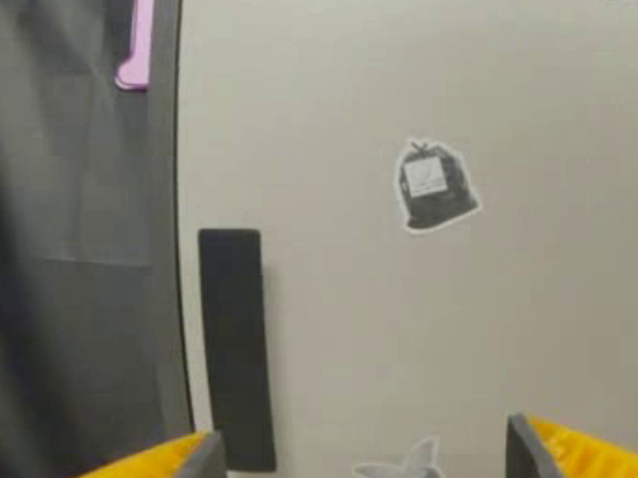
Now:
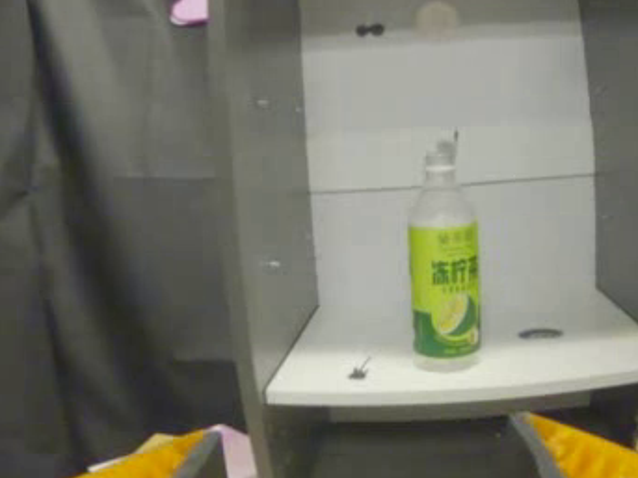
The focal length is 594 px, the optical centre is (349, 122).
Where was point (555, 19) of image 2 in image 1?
hidden
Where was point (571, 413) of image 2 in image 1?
out of view
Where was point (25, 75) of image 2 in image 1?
out of view
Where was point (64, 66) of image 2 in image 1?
out of view
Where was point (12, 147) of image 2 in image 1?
out of view
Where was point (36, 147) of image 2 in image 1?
out of view
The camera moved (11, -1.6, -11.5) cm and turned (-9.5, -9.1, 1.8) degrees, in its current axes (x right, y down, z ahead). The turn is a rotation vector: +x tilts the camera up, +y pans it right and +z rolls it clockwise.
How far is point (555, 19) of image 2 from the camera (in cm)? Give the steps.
Match in image 1: hidden, so can't triangulate
Estimated depth ≈ 75.2 cm
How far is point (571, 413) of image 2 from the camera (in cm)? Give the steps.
Match in image 1: out of view, so can't triangulate
Estimated depth ≈ 67.4 cm
